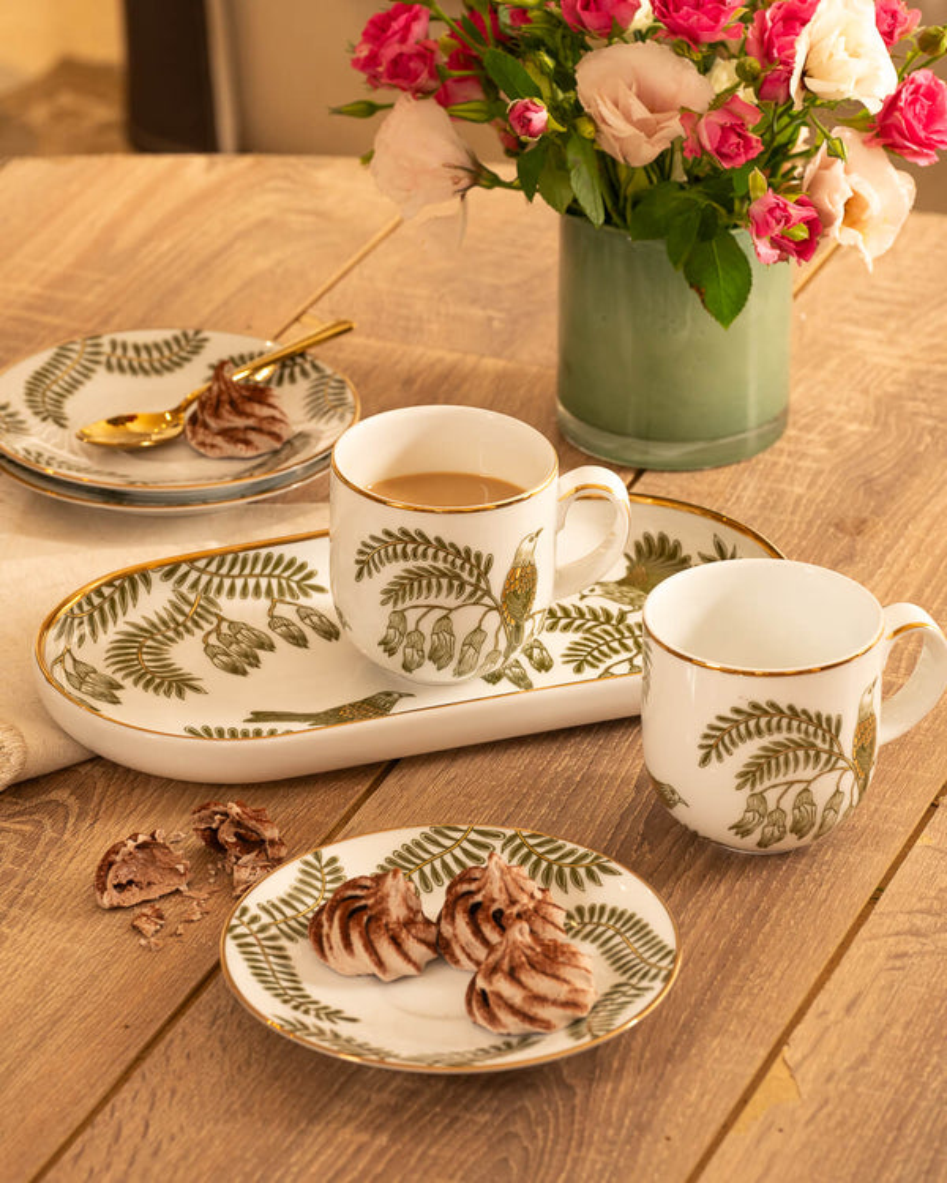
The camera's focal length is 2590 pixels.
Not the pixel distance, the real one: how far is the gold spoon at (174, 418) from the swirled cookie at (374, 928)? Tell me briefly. Estimated: 16.2 inches.
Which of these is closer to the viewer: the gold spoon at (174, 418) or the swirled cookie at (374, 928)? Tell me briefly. Going with the swirled cookie.
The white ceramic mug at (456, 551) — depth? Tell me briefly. 38.9 inches from the camera.
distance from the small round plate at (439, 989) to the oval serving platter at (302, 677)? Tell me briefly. Best guess: 8.0 inches.
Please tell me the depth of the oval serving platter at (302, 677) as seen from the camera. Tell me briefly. About 40.9 inches from the camera.
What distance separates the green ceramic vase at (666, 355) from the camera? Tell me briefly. The green ceramic vase at (666, 355) sits about 46.1 inches away.
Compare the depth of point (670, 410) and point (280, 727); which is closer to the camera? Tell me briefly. Point (280, 727), I think.
